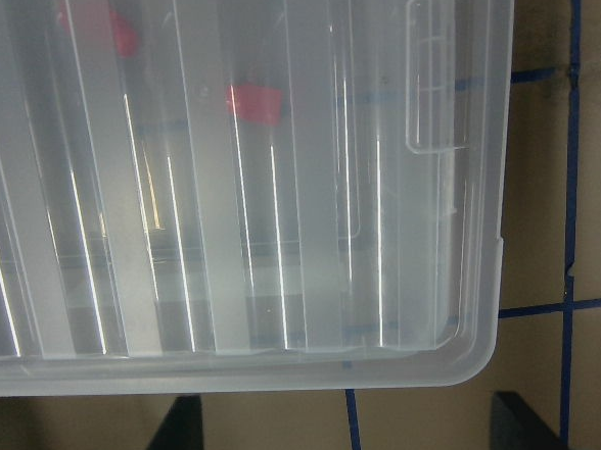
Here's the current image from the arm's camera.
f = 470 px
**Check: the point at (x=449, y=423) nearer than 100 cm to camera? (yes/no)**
yes

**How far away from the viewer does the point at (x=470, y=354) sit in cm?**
About 31.6 cm from the camera.

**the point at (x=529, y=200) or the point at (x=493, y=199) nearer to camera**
The point at (x=493, y=199), I think.

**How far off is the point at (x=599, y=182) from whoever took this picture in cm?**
It's roughly 45.3 cm from the lens.

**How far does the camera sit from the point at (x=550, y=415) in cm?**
The camera is 52.4 cm from the point at (x=550, y=415).

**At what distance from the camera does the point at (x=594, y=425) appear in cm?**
52.5 cm or so.

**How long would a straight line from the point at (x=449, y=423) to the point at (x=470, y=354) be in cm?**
Approximately 26.1 cm.

